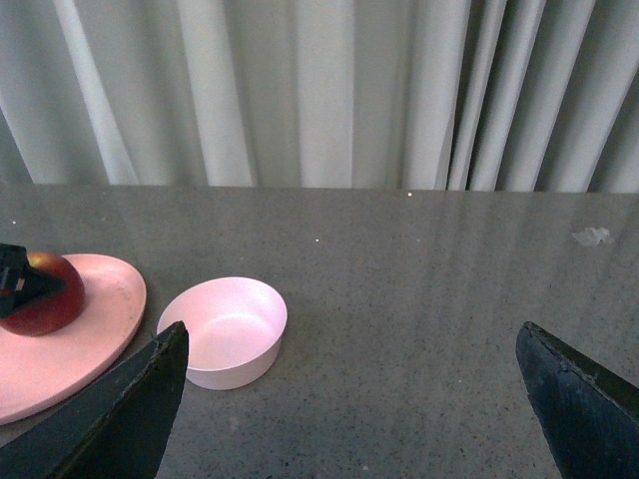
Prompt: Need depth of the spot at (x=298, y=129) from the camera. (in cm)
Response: About 68.4cm.

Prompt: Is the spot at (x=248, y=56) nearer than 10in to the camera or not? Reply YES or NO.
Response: NO.

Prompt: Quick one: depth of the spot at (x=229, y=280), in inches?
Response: About 17.1in.

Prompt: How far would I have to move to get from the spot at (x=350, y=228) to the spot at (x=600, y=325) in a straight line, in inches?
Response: About 13.3in.

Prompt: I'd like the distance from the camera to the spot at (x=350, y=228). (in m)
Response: About 0.612m.

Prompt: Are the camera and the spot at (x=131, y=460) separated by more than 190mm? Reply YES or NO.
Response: NO.

